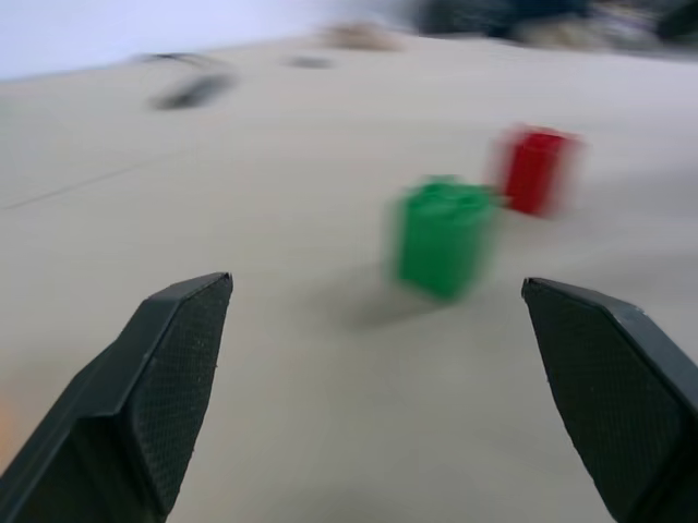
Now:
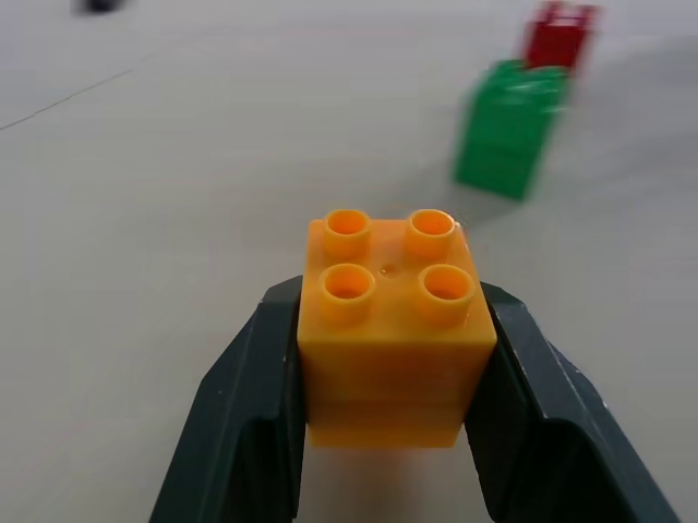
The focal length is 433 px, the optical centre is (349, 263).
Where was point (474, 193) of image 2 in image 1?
[412, 288]
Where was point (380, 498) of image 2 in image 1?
out of view
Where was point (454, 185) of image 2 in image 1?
[396, 279]
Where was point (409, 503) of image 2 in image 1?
out of view
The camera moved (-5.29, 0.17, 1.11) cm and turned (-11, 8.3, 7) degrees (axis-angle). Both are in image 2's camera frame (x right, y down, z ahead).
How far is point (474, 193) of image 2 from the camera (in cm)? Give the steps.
Match in image 1: (412, 288)
Lens distortion: small
Without the rotation = (412, 288) rotated by (11, -8.3, -7) degrees = (347, 201)
Parallax in x = 347 - 474 = -127 px
Pixels from centre = 347 - 349 = -2 px
Depth = (focal length * move right - pixels from centre * move ahead) / parallax = (433 * (-5.29) - (-2) * 1.11) / (-127) = (-2290.57 - (-2.22)) / (-127) = -2288.35 / (-127) = 18.0 cm
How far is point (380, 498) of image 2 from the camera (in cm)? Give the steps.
Match in image 1: out of view, so can't triangulate
Estimated depth: about 7.9 cm
